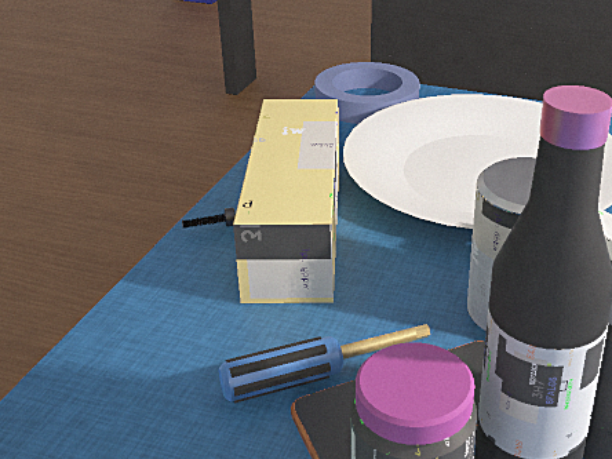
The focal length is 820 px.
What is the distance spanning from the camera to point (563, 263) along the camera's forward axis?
1.194ft

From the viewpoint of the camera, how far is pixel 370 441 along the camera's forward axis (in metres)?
0.383

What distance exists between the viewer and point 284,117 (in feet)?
2.330

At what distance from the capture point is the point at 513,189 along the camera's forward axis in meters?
0.516

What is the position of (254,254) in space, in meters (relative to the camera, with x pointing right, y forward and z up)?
(-0.035, 0.585, -0.017)

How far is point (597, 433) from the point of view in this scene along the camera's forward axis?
447 mm

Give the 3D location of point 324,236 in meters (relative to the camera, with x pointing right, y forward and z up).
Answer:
(0.013, 0.574, -0.005)

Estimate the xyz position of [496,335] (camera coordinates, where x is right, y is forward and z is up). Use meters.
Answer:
(0.094, 0.401, -0.053)

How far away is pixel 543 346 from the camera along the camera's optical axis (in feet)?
1.254

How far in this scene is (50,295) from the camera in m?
2.067

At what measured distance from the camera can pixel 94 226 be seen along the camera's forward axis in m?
2.317

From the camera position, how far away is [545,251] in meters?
0.366
